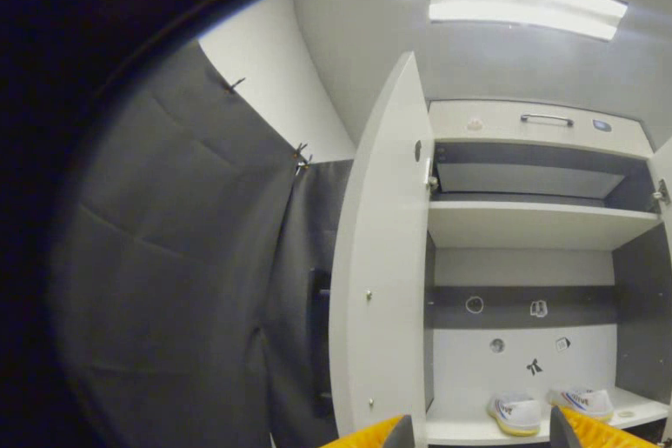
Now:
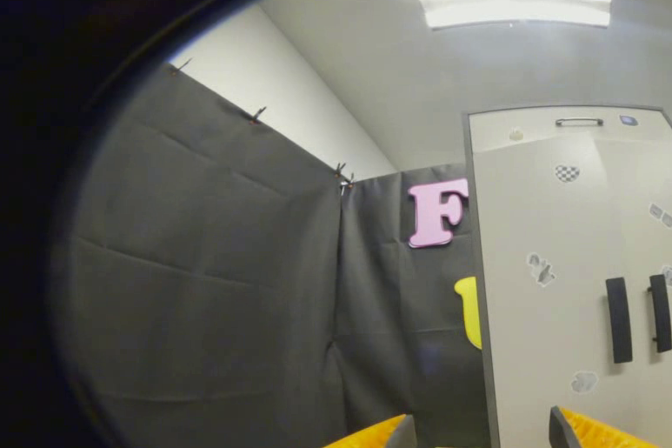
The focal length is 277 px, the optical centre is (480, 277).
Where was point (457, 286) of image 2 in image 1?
hidden
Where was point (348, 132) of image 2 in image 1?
[322, 113]
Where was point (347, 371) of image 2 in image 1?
[272, 361]
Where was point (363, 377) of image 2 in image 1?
[287, 368]
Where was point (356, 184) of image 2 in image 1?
[312, 166]
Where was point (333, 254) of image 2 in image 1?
[274, 235]
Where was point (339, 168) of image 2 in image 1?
[300, 148]
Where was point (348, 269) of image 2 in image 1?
[286, 252]
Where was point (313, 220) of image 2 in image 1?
[261, 197]
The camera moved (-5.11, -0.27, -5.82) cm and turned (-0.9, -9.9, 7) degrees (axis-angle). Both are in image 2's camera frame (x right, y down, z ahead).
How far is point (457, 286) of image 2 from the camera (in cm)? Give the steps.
Same point in image 1: hidden, so can't triangulate
Estimated depth ≈ 106.4 cm
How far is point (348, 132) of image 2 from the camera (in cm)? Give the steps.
Same point in image 1: (322, 113)
Lens distortion: too large to triangulate
Estimated depth ≈ 188.3 cm
